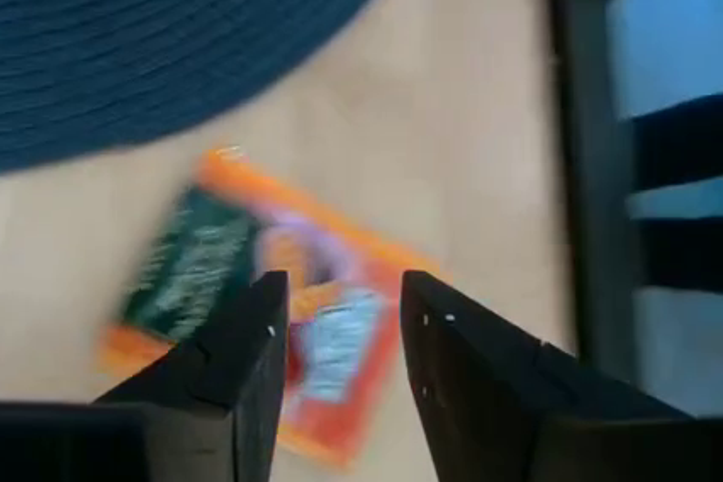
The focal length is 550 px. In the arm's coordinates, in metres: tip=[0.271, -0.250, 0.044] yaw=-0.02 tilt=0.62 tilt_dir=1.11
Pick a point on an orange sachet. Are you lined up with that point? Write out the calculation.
Orange sachet: pixel (358, 330)
Where the gripper would land if it went straight down: (267, 304)
Offset right in the image ~ 0.028 m
Offset up in the image ~ -0.007 m
Image right, in the arm's axes = (cos(yaw), sin(yaw)) = (cos(-0.02), sin(-0.02)) = (1.000, -0.020)
Image up, in the arm's axes = (-sin(yaw), cos(yaw)) = (0.020, 1.000)
Move = offset right * image right + offset up * image up = 0.028 * (1.000, -0.020) + (-0.007) * (0.020, 1.000) = (0.028, -0.008) m
New position = tip + move = (0.271, -0.250) + (0.028, -0.008) = (0.299, -0.258) m
Length of the move = sqrt(0.028**2 + (-0.008)**2) = 0.029 m
Lined up (within 0.02 m)? 0.029 >= 0.02, so no
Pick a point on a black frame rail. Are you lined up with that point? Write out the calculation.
Black frame rail: pixel (582, 146)
Where the gripper would land if it went straight down: (267, 304)
Offset right in the image ~ 0.112 m
Offset up in the image ~ 0.054 m
Image right, in the arm's axes = (cos(yaw), sin(yaw)) = (cos(-0.02), sin(-0.02)) = (1.000, -0.020)
Image up, in the arm's axes = (-sin(yaw), cos(yaw)) = (0.020, 1.000)
Move = offset right * image right + offset up * image up = 0.112 * (1.000, -0.020) + 0.054 * (0.020, 1.000) = (0.113, 0.052) m
New position = tip + move = (0.271, -0.250) + (0.113, 0.052) = (0.384, -0.198) m
Length of the move = sqrt(0.113**2 + 0.052**2) = 0.124 m
Lined up (within 0.02 m)? 0.124 >= 0.02, so no
